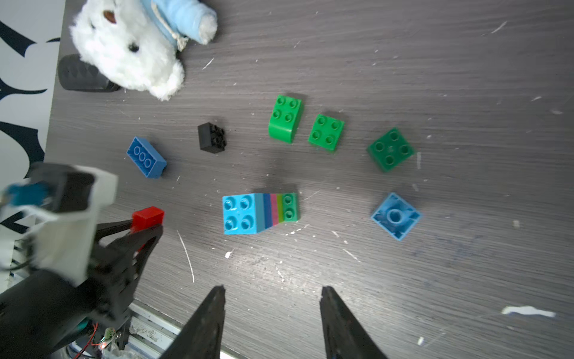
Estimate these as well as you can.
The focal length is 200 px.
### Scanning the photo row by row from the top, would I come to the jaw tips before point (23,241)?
no

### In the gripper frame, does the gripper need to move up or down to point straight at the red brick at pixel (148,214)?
down

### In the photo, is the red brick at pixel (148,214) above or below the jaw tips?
above

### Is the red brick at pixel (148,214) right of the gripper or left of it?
left

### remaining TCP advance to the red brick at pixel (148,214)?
14.8 cm

